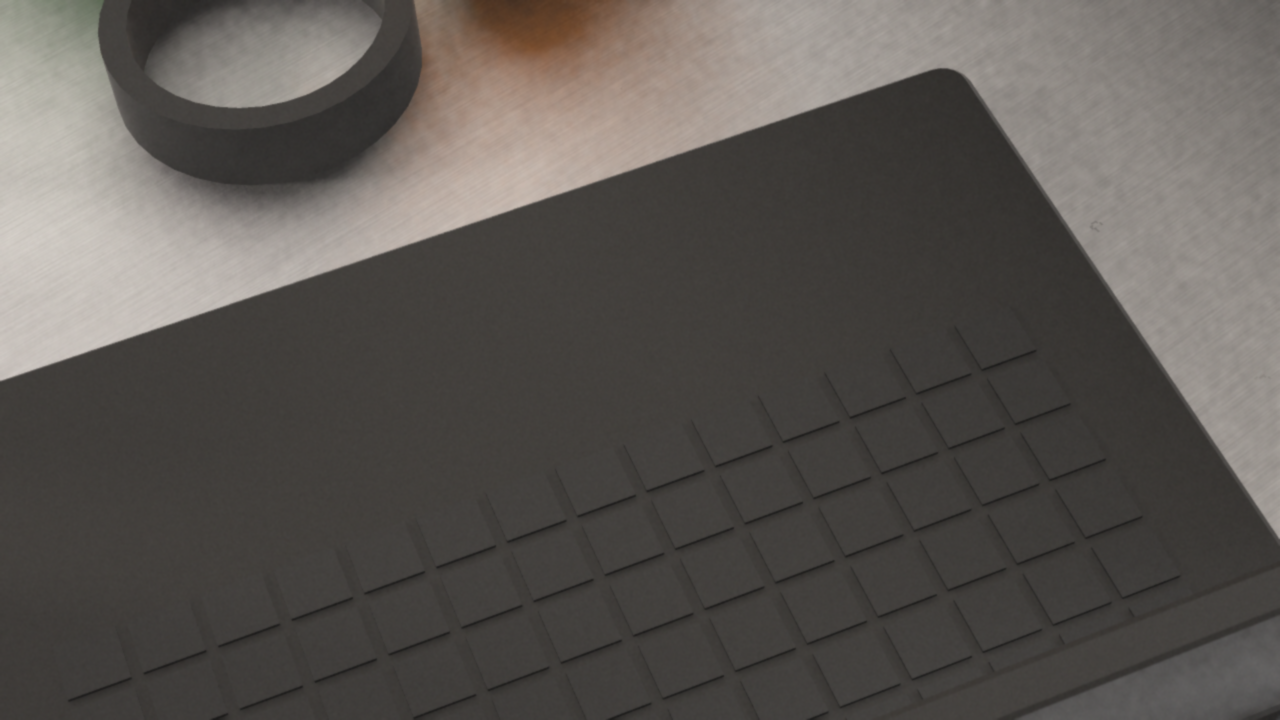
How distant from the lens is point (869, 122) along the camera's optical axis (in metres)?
0.702

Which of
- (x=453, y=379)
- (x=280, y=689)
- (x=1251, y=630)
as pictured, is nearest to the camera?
(x=1251, y=630)

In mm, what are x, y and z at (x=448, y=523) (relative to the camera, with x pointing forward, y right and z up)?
(625, -49, -41)

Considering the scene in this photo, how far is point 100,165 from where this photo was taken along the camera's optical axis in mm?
721

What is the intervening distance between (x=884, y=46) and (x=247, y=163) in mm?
191

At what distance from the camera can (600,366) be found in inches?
25.75

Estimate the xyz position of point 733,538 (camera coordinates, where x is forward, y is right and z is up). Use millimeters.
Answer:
(619, 23, -45)

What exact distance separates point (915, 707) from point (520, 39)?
1.315 ft

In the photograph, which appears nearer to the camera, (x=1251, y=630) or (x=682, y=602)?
(x=1251, y=630)

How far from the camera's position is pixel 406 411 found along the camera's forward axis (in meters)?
0.648

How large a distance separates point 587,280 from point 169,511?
129 millimetres

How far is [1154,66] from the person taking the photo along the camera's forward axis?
72.6 cm

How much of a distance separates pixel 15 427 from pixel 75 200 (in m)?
0.090

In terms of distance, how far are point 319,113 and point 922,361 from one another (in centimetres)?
18.6

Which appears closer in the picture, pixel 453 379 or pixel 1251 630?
pixel 1251 630

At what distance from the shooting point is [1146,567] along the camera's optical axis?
0.608 m

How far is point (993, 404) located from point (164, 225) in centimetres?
24.2

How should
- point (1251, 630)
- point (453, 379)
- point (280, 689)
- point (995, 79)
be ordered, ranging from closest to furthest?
1. point (1251, 630)
2. point (280, 689)
3. point (453, 379)
4. point (995, 79)

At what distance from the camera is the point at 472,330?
663mm

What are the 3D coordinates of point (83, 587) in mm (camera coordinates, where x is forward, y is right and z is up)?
(620, -140, -57)

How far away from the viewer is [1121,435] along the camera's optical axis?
0.634m

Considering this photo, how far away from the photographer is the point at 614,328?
66.1cm
